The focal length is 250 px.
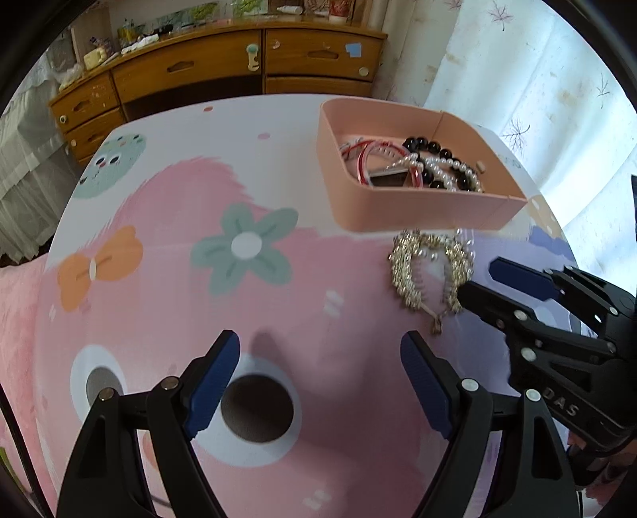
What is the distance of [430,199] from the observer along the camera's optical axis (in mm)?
146

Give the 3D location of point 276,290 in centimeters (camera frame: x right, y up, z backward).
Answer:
(-2.5, -1.2, -15.0)

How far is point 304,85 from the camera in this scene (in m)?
0.589

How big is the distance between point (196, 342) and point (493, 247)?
253 millimetres

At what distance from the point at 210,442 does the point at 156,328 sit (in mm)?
78

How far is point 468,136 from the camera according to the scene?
20.6cm

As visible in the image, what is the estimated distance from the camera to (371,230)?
0.174 metres

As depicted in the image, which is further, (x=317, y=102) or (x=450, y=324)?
(x=317, y=102)

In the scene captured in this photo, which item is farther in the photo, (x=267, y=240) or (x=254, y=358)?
(x=267, y=240)

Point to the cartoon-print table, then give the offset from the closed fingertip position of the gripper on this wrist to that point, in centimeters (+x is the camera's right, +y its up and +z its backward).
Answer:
(167, 223), offset (-11.6, 7.1, -3.3)

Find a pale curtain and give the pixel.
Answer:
(518, 79)

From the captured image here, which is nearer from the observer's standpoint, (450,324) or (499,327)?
(499,327)

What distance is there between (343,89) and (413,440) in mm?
831

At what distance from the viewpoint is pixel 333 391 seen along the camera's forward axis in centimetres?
12.6

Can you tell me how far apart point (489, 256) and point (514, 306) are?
0.102m

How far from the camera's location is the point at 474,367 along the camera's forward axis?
13.7 centimetres

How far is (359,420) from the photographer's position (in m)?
0.120

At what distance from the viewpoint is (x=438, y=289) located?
16.1cm

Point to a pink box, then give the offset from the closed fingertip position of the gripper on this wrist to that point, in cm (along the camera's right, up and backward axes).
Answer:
[418,215], offset (7.3, 7.4, -3.2)

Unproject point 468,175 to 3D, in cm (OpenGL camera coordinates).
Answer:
(15.2, 9.5, -19.9)
